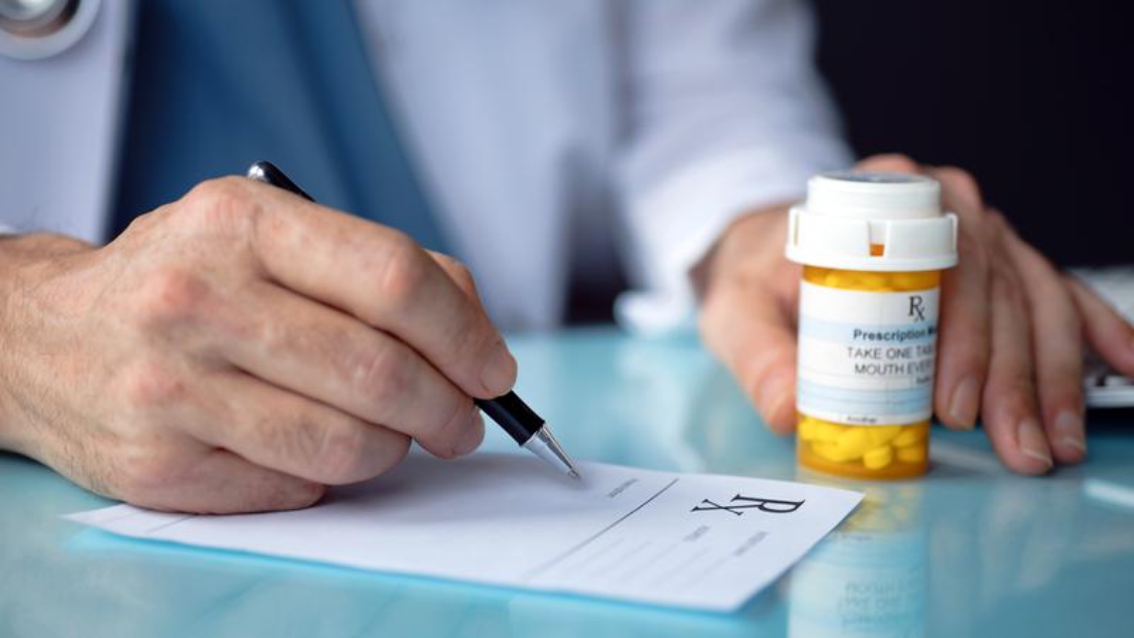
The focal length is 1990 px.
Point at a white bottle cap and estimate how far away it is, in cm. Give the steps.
Pixel: (872, 223)
Edge pixels: (788, 220), (956, 227)
Apparent span = √((956 − 788)² + (227 − 220)²) = 168 px
Actual span ≈ 3.8 cm
Distance = focal length × actual span / apparent span = 1990 × 3.8 / 168 = 45.0 cm
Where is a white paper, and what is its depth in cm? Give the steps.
Pixel: (533, 528)
Edge pixels: (68, 516), (822, 533)
Apparent span = √((822 − 68)² + (533 − 516)²) = 754 px
Actual span ≈ 16.2 cm
Distance = focal length × actual span / apparent span = 1990 × 16.2 / 754 = 42.8 cm
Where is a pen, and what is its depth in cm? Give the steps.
Pixel: (498, 406)
Edge pixels: (257, 162), (577, 477)
Apparent span = √((577 − 257)² + (477 − 162)²) = 449 px
Actual span ≈ 10.0 cm
Distance = focal length × actual span / apparent span = 1990 × 10.0 / 449 = 44.3 cm
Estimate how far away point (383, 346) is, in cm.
41.4
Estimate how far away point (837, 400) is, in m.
0.460
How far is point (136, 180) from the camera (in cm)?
62.8
